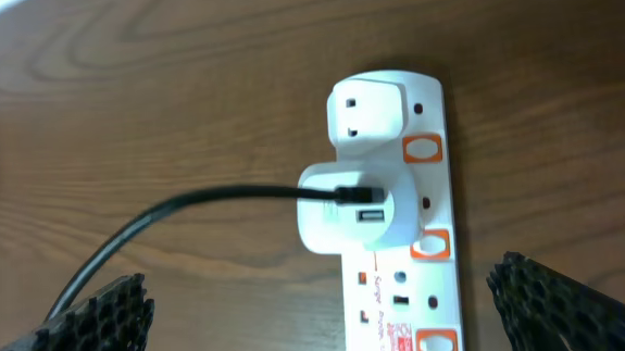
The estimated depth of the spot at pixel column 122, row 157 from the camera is 355 millimeters.
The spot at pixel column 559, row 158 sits 194 millimeters from the camera.
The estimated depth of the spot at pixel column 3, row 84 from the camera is 478 millimeters.
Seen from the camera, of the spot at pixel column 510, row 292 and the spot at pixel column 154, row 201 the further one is the spot at pixel column 154, row 201.
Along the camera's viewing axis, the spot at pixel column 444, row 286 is 194 millimeters out.
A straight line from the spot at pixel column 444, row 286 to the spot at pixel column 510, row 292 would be 116 millimeters long.
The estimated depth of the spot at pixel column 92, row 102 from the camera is 383 millimeters.
